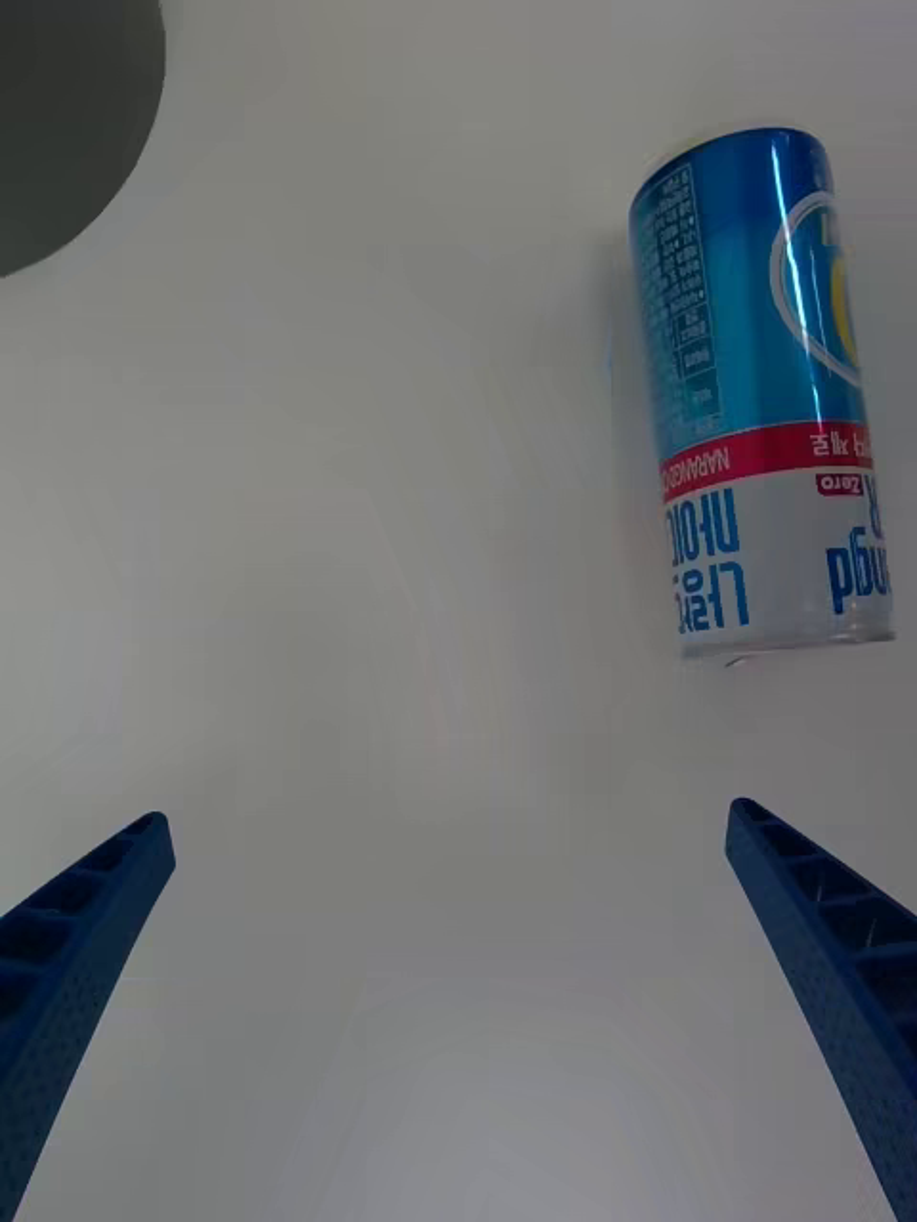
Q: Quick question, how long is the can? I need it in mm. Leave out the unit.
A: 128
